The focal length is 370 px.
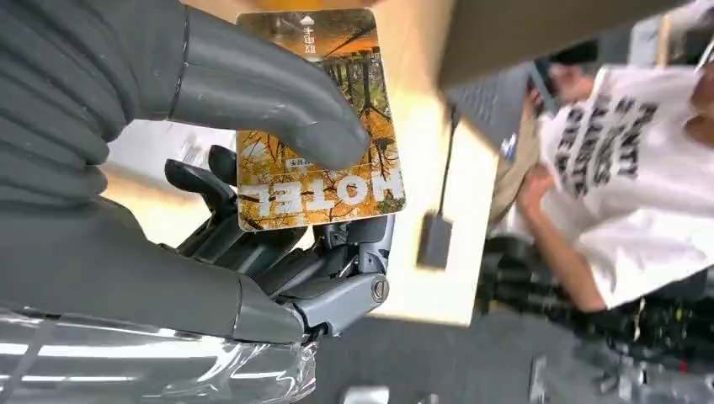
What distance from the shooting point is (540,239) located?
819 mm

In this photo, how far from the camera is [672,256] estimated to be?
0.69 metres

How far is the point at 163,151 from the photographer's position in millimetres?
257

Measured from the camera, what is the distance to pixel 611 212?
76.1 cm

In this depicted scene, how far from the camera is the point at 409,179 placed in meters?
0.43

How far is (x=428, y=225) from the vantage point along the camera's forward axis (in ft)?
1.50

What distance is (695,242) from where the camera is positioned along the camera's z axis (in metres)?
0.68
